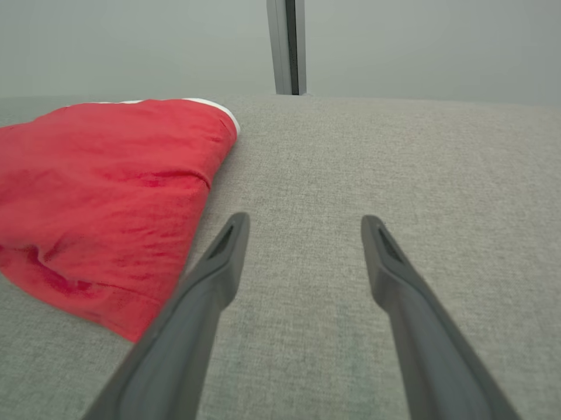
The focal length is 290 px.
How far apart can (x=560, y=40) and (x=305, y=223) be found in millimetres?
638

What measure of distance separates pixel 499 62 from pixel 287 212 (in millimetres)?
590

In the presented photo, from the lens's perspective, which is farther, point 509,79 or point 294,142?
point 509,79

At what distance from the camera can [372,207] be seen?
0.183 meters

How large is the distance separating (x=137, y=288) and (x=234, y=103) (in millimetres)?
245

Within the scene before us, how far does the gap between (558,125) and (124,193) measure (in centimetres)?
38.0

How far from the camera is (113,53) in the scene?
665 millimetres

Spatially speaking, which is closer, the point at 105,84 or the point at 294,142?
the point at 294,142

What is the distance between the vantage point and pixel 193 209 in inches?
6.76

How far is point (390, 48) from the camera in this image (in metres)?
0.535

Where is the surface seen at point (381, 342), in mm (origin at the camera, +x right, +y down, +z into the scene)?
(46, 60, 125)

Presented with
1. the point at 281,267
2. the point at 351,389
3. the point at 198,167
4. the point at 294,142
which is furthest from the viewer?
the point at 294,142

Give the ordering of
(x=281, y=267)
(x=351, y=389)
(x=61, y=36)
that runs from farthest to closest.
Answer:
(x=61, y=36)
(x=281, y=267)
(x=351, y=389)

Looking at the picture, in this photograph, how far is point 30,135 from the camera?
0.194 metres

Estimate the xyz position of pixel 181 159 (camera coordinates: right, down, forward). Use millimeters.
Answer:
(-61, -31, 184)

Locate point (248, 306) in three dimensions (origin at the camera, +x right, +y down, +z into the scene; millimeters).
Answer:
(-15, 48, 144)

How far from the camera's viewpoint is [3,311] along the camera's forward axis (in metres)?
0.158

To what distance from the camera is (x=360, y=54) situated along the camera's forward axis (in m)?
0.558

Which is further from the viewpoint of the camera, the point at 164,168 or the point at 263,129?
the point at 263,129

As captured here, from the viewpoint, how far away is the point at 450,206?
0.178 m

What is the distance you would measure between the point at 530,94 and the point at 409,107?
42.8cm

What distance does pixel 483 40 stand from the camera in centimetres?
48.2

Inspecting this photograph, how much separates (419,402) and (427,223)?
0.131 metres
